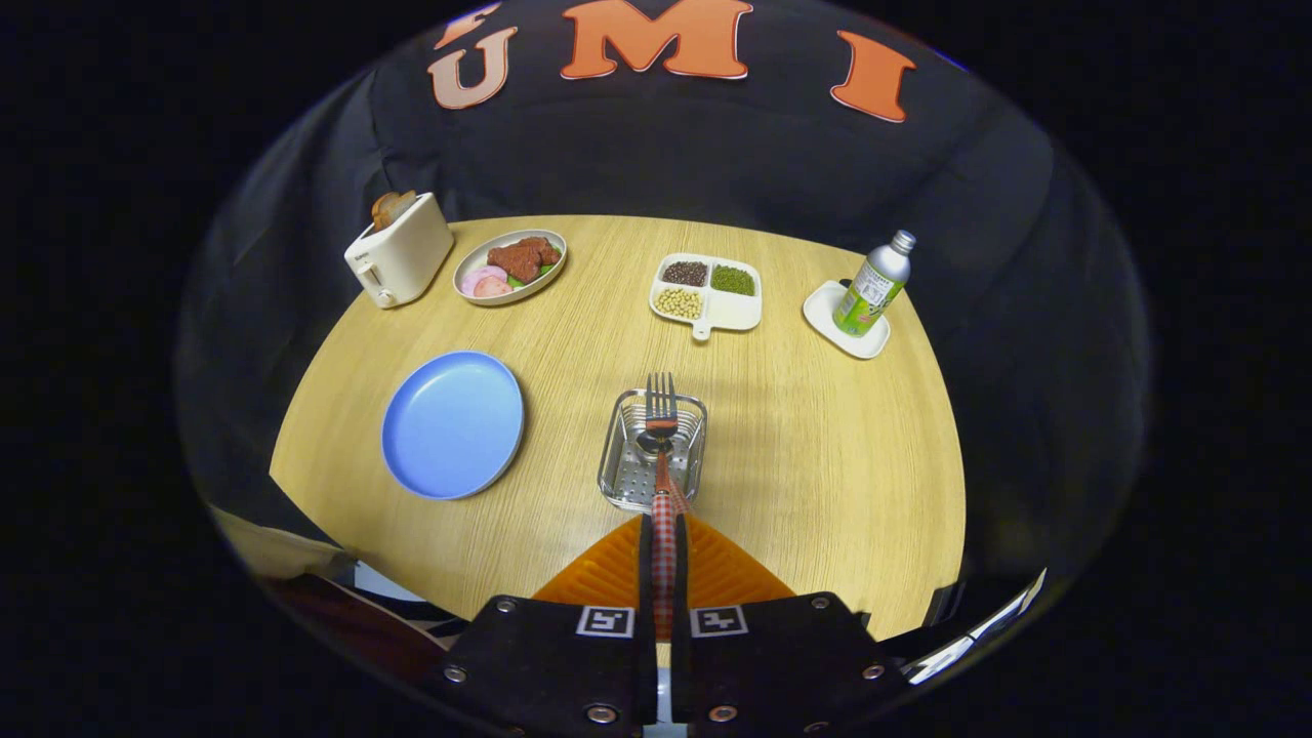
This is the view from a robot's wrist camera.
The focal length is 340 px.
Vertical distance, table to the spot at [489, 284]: 19 mm
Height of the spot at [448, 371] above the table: 15 mm
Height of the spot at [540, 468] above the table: 0 mm
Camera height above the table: 322 mm
